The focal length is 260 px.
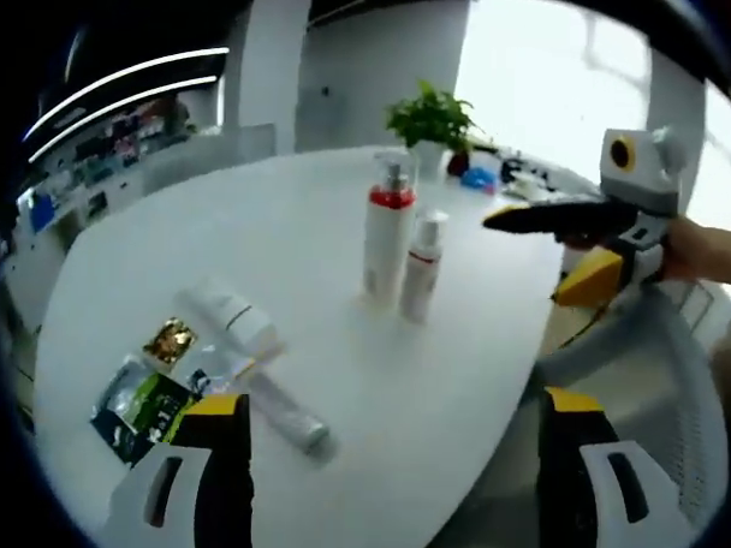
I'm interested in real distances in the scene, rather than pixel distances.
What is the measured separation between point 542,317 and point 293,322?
12.94 inches

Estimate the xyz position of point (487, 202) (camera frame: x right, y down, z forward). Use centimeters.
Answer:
(37.2, -22.6, 70.2)

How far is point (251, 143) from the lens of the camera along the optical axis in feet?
5.211

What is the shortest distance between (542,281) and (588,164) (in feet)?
6.257

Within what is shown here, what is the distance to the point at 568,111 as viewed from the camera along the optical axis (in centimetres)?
119.5

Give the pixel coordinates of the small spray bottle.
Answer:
(421, 267)

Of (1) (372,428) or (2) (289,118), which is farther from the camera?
(2) (289,118)

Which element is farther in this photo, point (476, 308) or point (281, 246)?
point (281, 246)

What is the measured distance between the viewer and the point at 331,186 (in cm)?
66.3

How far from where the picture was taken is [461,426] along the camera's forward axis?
0.179 metres

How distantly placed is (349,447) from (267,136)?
2.033 metres

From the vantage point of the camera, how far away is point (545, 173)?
111.9 centimetres

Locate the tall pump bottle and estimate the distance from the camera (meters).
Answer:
[387, 237], 0.248 meters

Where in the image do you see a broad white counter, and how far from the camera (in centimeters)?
(278, 255), 37.2 centimeters

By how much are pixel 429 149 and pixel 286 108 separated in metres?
2.254

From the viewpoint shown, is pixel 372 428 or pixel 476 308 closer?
pixel 372 428

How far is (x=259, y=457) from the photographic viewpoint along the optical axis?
147 mm

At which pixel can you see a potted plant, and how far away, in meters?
(433, 120), 0.788 meters

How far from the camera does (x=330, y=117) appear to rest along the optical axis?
8.857ft

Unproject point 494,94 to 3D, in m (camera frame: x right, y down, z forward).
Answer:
(1.043, -1.548, 1.551)

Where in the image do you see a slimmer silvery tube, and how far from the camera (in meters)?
[292,418], 0.155 meters

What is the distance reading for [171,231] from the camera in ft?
1.417
